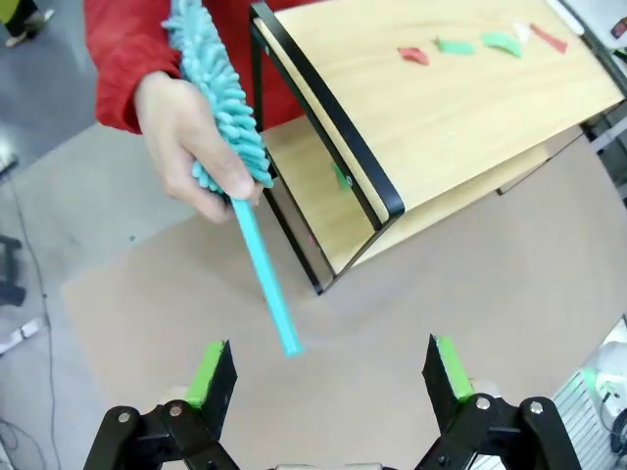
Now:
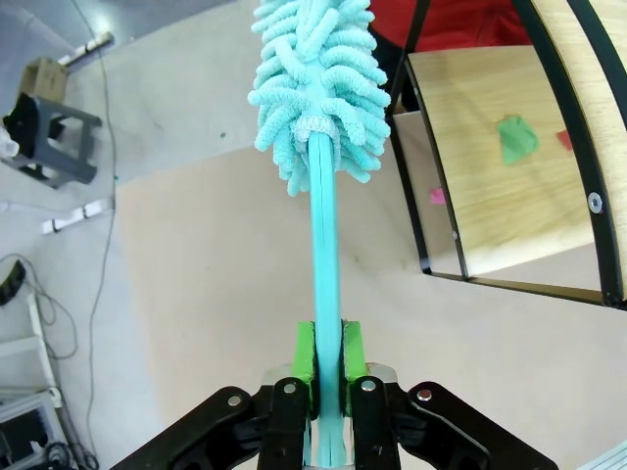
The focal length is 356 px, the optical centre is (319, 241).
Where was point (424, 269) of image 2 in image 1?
[318, 292]
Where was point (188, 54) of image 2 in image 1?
[89, 166]
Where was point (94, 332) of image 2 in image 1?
[58, 448]
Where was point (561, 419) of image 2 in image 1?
[489, 381]
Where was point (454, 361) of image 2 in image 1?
[368, 359]
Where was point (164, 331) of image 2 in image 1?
[125, 398]
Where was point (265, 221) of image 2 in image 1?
[185, 288]
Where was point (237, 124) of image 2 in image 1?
[145, 225]
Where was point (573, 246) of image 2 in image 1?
[415, 231]
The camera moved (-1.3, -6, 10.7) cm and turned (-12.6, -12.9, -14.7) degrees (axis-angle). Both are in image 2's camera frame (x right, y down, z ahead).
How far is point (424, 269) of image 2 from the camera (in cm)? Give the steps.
Match in image 1: (318, 292)
Lens distortion: small
Without the rotation = (318, 292) rotated by (12.6, 12.9, 14.7) degrees = (395, 223)
Disparity in y = 223 - 269 = -46 px
Pixels from centre = 223 - 241 = -18 px
Depth = (focal length * move down - pixels from centre * move ahead) / disparity = (356 * (-6) - (-18) * 10.7) / (-46) = (-2136 - (-192.6)) / (-46) = -1943.4 / (-46) = 42.2 cm
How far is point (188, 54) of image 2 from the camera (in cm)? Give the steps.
Match in image 1: (89, 166)
Lens distortion: too large to triangulate
Estimated depth ≈ 143.6 cm
